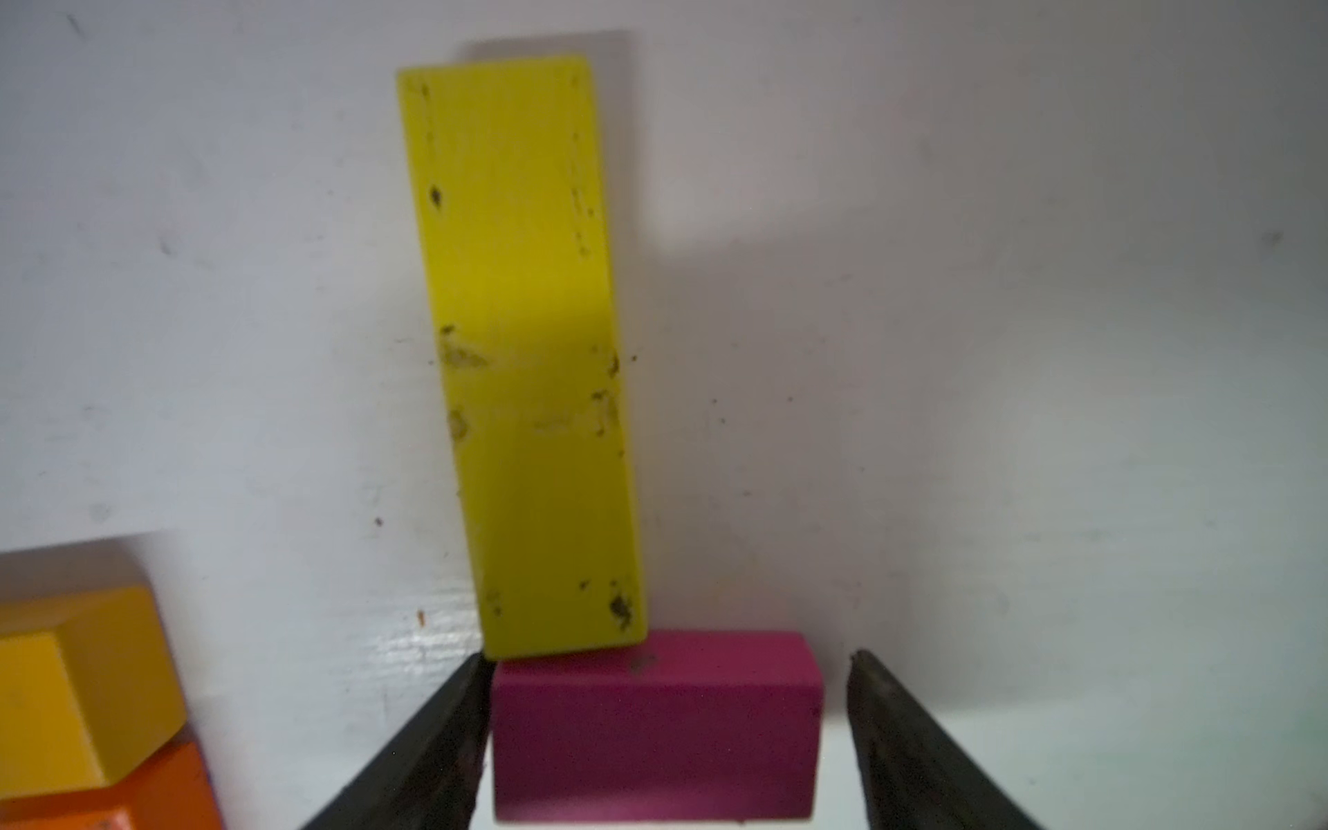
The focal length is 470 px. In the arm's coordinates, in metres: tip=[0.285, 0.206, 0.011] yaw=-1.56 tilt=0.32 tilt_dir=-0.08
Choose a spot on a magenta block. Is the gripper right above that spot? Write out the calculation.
Magenta block: pixel (658, 724)
Spot straight below the gripper: (663, 677)
Offset right in the image ≈ -0.002 m
Offset up in the image ≈ 0.005 m (as if seen from straight overhead; perspective puts the point's pixel below the landing spot)
Image right, in the arm's axes = (cos(yaw), sin(yaw)) = (cos(-1.56), sin(-1.56)) = (0.011, -1.000)
Image up, in the arm's axes = (-sin(yaw), cos(yaw)) = (1.000, 0.011)
Move = offset right × image right + offset up × image up = -0.002 × (0.011, -1.000) + 0.005 × (1.000, 0.011) = (0.005, 0.002) m
Goal = tip + move = (0.285, 0.206) + (0.005, 0.002) = (0.290, 0.208) m
Distance to move = √(0.005² + 0.002²) = 0.005 m
Lined up (within 0.02 m)? 0.005 < 0.02, so yes
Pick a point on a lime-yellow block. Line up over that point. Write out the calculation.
Lime-yellow block: pixel (523, 361)
Spot straight below the gripper: (663, 677)
Offset right in the image ≈ -0.023 m
Offset up in the image ≈ 0.060 m
Image right, in the arm's axes = (cos(yaw), sin(yaw)) = (cos(-1.56), sin(-1.56)) = (0.011, -1.000)
Image up, in the arm's axes = (-sin(yaw), cos(yaw)) = (1.000, 0.011)
Move = offset right × image right + offset up × image up = -0.023 × (0.011, -1.000) + 0.060 × (1.000, 0.011) = (0.060, 0.024) m
Goal = tip + move = (0.285, 0.206) + (0.060, 0.024) = (0.345, 0.230) m
Distance to move = √(0.060² + 0.024²) = 0.065 m
Lined up before moving (within 0.02 m)? 0.065 ≥ 0.02, so no
